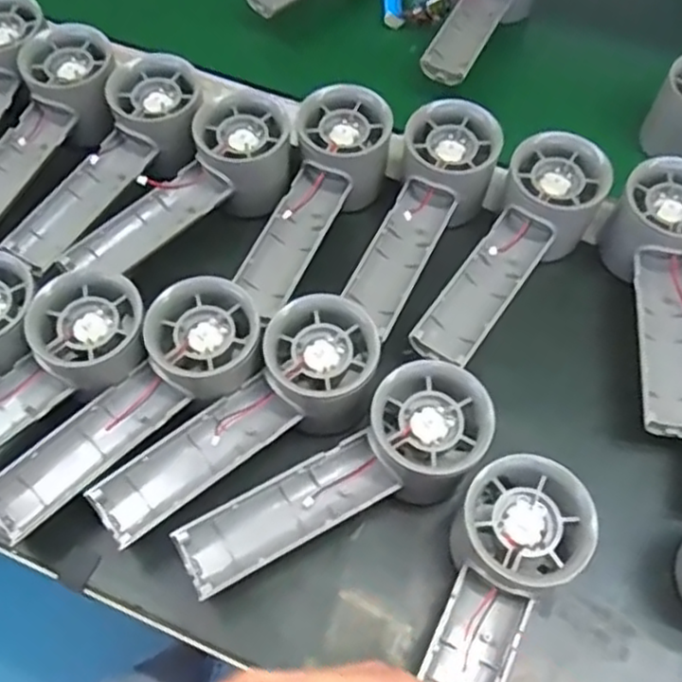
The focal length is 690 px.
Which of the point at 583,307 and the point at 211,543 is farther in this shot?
the point at 583,307

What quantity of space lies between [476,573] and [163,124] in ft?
1.014

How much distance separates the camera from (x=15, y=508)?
0.336 metres

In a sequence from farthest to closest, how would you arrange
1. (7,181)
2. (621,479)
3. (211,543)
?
(7,181) > (621,479) > (211,543)

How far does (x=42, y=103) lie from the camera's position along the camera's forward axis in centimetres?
43.5

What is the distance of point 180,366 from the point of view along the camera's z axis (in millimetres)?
347

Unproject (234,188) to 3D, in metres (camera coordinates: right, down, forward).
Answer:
(-0.064, -0.092, 0.417)

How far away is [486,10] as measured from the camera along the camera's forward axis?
50.2 cm

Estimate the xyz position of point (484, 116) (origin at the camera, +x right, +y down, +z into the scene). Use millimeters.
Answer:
(84, -132, 407)

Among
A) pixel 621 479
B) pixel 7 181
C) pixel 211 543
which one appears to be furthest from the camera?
pixel 7 181

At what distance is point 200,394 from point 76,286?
0.283 feet

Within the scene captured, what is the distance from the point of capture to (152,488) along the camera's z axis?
339 mm

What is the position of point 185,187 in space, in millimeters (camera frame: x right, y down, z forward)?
(-95, -94, 420)

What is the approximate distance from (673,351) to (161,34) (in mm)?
1099

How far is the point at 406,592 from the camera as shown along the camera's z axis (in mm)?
342

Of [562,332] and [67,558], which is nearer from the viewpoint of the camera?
[67,558]

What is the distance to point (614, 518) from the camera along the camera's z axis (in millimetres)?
367

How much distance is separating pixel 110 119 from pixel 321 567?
297mm

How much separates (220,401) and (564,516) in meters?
0.174

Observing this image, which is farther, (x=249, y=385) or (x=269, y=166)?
(x=269, y=166)

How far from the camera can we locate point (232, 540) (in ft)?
1.084

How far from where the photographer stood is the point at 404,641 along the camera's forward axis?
0.332 meters

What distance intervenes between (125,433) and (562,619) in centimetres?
23.2
